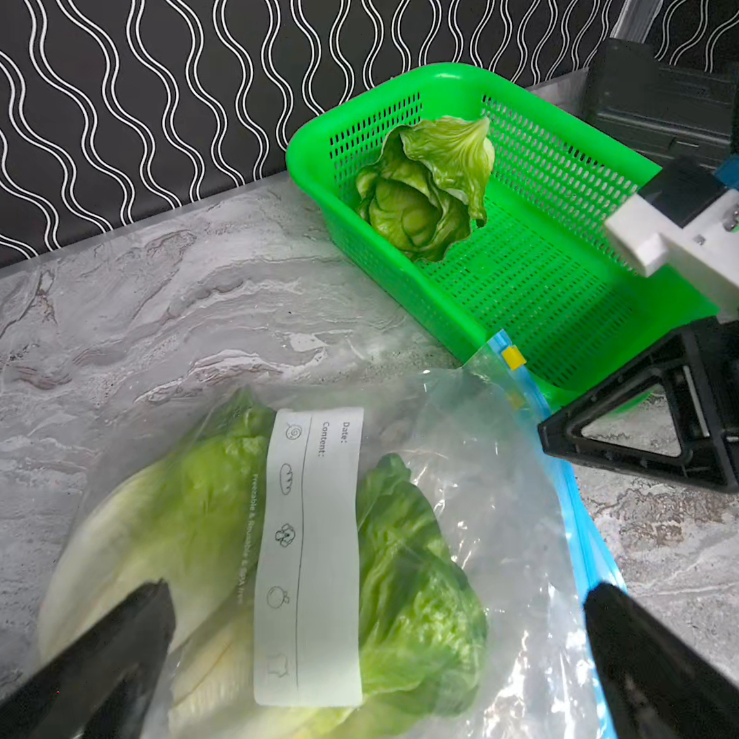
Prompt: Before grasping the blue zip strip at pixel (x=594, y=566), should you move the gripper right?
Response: yes

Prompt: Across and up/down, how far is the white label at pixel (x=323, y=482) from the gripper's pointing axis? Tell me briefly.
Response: Move 31 mm left and 70 mm down.

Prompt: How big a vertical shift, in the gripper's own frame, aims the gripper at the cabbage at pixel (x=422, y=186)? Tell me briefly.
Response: Looks like 47 mm up.

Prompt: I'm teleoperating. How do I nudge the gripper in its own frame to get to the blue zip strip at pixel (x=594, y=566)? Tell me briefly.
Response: It's 124 mm right, 123 mm down and 113 mm forward.

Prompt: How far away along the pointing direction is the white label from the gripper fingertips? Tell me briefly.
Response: That'd be 121 mm.

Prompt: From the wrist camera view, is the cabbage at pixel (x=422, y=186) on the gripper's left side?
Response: no

